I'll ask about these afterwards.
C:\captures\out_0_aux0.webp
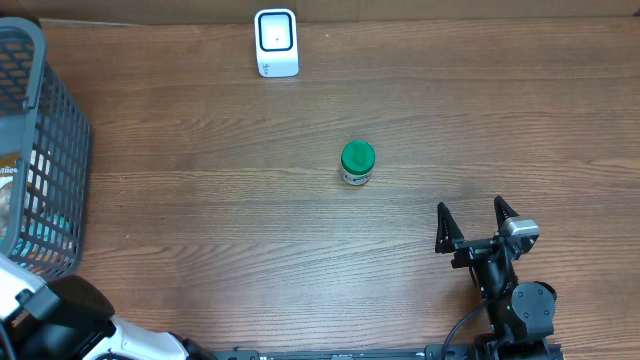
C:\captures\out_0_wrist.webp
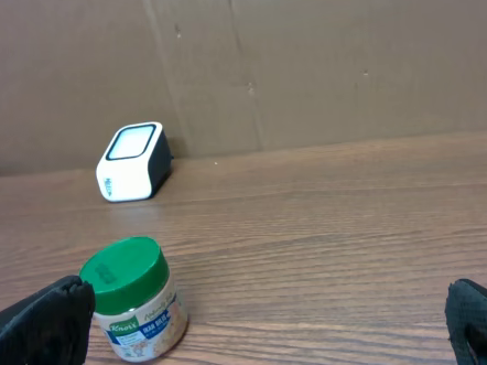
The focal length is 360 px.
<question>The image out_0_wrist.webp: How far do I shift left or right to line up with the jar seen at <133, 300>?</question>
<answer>10.8 cm to the left</answer>
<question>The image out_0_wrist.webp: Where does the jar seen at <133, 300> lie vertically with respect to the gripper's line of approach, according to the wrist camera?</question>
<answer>13.3 cm down</answer>
